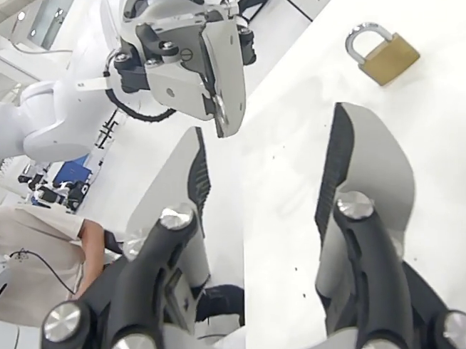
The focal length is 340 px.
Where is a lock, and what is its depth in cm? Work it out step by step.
Location: (395, 54)
Endpoints: (361, 68), (395, 34)
Span in pixels = √((395 − 361)² + (68 − 34)²) = 48 px
Physical span ≈ 4.1 cm
Distance = focal length × physical span ÷ span in pixels = 340 × 4.1 ÷ 48 = 29.0 cm
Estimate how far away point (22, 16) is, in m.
5.08
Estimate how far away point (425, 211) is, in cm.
22.0
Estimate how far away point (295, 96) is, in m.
0.46
